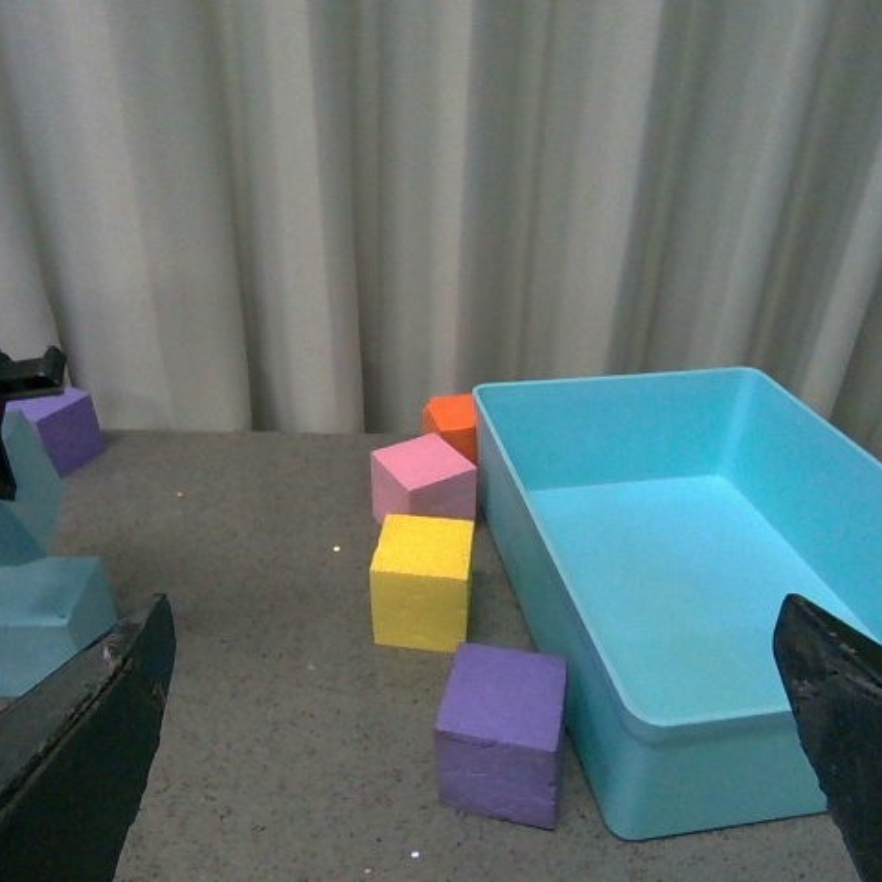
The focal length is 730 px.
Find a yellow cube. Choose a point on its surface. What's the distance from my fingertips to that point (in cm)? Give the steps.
Where the fingertips would meet: at (457, 614), depth ≈ 10.0 cm
Yellow cube: at (421, 568), depth ≈ 43.8 cm
Forward = object depth - fingertip depth = 43.8 - 10.0 = 33.8 cm
Right of the fingertips ≈ 0.5 cm
Down from the fingertips ≈ 4.8 cm
Distance = √(forward² + right² + down²) = √(33.8² + 0.5² + 4.8²) = 34.1 cm
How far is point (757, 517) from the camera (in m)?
0.58
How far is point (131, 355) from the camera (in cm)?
68.9
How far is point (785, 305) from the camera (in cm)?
66.5
